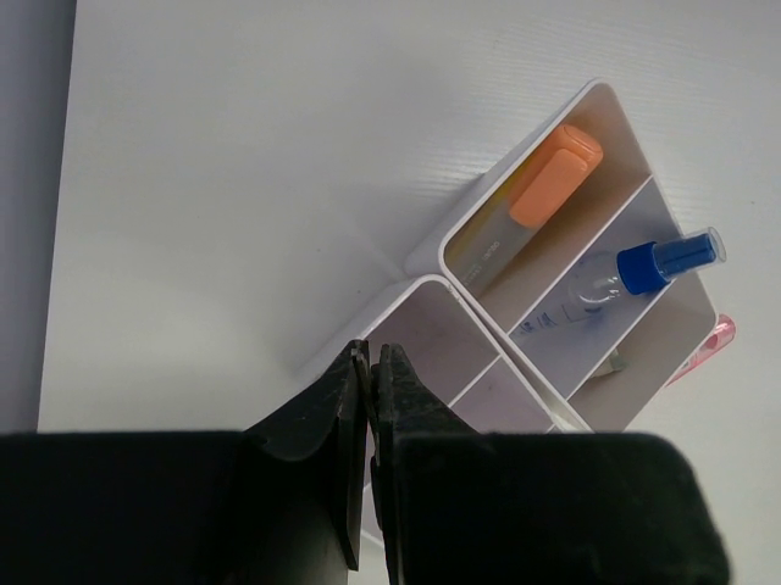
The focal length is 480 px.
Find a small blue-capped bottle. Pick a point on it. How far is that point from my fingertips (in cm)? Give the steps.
Where the fingertips would meet: at (375, 351), depth ≈ 14.9 cm
Small blue-capped bottle: at (605, 277), depth ≈ 23.1 cm
Ahead = object depth - fingertip depth = 23.1 - 14.9 = 8.2 cm
Right of the fingertips ≈ 10.9 cm
Down from the fingertips ≈ -2.7 cm
Distance = sqrt(ahead^2 + right^2 + down^2) = sqrt(8.2^2 + 10.9^2 + (-2.7)^2) = 13.9 cm
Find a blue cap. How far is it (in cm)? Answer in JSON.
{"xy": [649, 267], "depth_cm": 21.6}
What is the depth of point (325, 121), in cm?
29.3
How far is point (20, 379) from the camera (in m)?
0.288
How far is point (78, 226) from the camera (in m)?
0.282
